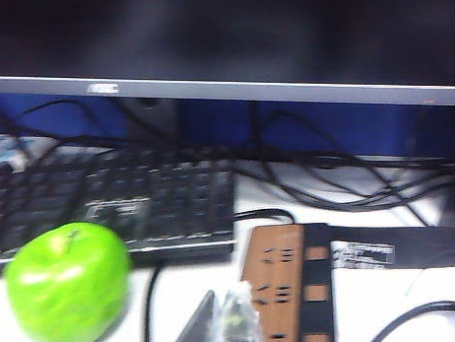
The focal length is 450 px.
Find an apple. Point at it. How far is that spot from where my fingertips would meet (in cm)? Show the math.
Where the fingertips would meet: pixel (219, 294), depth ≈ 9.6 cm
Apple: pixel (66, 279), depth ≈ 28.7 cm
Forward = object depth - fingertip depth = 28.7 - 9.6 = 19.1 cm
Right of the fingertips ≈ -11.5 cm
Down from the fingertips ≈ 6.4 cm
Total distance = sqrt(forward^2 + right^2 + down^2) = sqrt(19.1^2 + (-11.5)^2 + 6.4^2) = 23.2 cm
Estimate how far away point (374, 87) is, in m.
0.376
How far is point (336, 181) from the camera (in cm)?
50.7
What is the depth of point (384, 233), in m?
0.411
